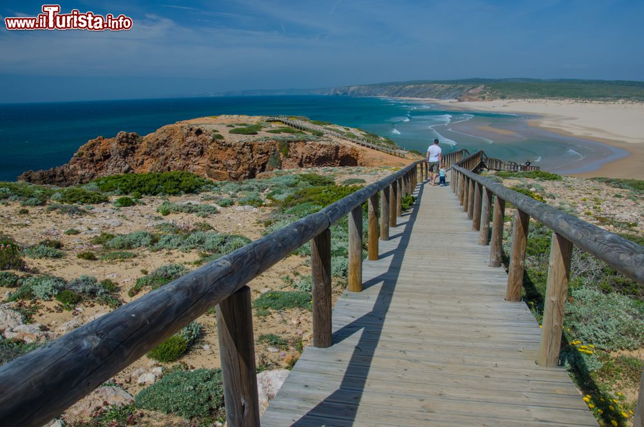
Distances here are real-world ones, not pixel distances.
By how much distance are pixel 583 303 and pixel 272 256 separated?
5188mm

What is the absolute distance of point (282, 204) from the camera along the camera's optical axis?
14.0 metres

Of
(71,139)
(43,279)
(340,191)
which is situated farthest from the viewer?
(71,139)

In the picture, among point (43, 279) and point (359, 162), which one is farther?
point (359, 162)

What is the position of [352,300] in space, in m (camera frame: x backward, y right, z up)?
(-4.65, 0.33, -0.94)

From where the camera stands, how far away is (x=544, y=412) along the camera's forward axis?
275cm

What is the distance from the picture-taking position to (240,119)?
43.7m

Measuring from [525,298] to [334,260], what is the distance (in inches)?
122

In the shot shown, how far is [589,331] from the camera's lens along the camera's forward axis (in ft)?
16.1

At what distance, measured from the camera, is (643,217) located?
41.7ft

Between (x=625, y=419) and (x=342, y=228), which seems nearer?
(x=625, y=419)

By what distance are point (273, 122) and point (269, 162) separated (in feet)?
50.3

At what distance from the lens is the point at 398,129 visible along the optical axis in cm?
7769

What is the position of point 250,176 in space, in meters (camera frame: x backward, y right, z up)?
(-30.06, -4.99, 2.60)

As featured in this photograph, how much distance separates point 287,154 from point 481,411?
28.5m

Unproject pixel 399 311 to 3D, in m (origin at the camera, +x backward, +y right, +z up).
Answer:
(-4.36, 0.79, -0.99)

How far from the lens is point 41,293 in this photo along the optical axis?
20.7ft

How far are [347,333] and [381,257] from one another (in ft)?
8.53

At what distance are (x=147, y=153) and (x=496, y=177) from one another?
81.8 feet

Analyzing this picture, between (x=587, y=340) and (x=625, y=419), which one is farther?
(x=587, y=340)

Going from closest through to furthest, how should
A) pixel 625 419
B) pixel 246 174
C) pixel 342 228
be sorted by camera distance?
pixel 625 419, pixel 342 228, pixel 246 174

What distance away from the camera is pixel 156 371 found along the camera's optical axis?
15.0 ft

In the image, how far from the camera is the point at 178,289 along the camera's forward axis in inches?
66.8
